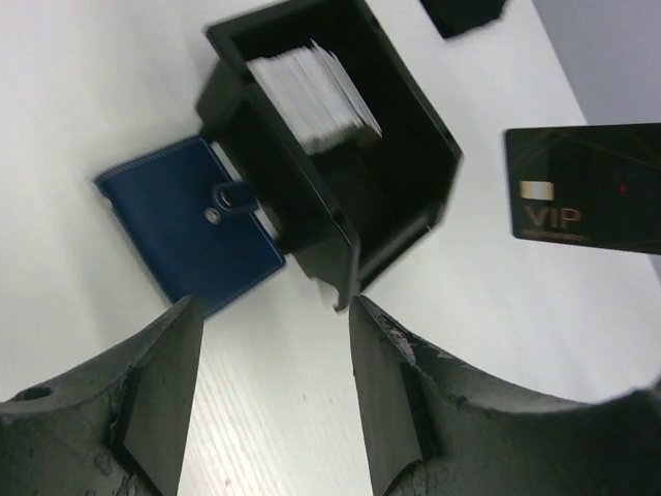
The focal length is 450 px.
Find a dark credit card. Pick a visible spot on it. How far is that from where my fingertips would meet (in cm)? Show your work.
Where the fingertips would meet: at (275, 305), depth ≈ 14.9 cm
Dark credit card: at (609, 183), depth ≈ 15.9 cm
Ahead = object depth − fingertip depth = 15.9 − 14.9 = 1.0 cm
Right of the fingertips ≈ 12.0 cm
Down from the fingertips ≈ -4.2 cm
Distance = √(ahead² + right² + down²) = √(1.0² + 12.0² + (-4.2)²) = 12.8 cm
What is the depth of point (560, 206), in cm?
17.3
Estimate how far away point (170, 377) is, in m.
0.106
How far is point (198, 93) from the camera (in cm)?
31.1
